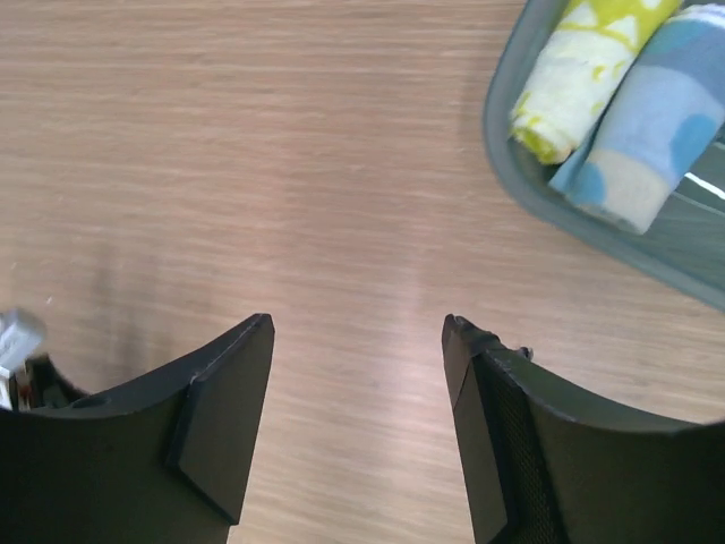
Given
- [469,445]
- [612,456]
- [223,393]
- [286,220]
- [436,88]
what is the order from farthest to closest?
1. [286,220]
2. [436,88]
3. [469,445]
4. [223,393]
5. [612,456]

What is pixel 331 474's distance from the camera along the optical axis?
1.331ft

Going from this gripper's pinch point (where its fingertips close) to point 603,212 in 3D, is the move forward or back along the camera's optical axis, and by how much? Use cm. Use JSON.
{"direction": "forward", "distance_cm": 15.7}

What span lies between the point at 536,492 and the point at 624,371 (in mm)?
330

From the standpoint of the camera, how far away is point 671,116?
0.29m

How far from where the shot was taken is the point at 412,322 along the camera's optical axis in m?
0.39

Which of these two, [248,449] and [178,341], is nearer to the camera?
[248,449]

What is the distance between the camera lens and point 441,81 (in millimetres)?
385

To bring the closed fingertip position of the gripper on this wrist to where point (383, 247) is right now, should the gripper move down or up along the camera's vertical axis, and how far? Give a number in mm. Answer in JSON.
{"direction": "up", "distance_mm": 39}

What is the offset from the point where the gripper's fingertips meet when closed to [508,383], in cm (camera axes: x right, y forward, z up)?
(3.2, -5.9, -0.5)

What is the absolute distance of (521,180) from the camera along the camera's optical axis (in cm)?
36.7

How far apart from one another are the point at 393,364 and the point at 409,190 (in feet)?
0.50

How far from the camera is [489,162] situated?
37.4cm

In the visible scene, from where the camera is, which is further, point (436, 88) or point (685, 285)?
point (436, 88)

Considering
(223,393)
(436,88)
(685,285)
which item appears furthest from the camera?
(436,88)

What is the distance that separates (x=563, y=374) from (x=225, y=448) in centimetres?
32.5

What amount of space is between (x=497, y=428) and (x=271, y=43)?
433 millimetres

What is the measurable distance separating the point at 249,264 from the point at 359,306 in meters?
0.12

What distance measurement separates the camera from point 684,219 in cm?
33.9

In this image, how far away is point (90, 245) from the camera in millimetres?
472

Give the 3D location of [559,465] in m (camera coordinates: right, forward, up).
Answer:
(0.029, 0.065, -0.029)

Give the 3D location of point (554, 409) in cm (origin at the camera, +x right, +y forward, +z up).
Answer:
(3.2, 7.5, -2.4)

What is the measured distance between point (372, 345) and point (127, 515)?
33.6 cm

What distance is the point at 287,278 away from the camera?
41.8 cm

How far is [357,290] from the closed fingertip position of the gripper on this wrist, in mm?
252

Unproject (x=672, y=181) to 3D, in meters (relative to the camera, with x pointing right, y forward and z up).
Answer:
(0.209, 0.297, 0.061)

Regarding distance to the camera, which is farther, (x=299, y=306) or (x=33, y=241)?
(x=33, y=241)
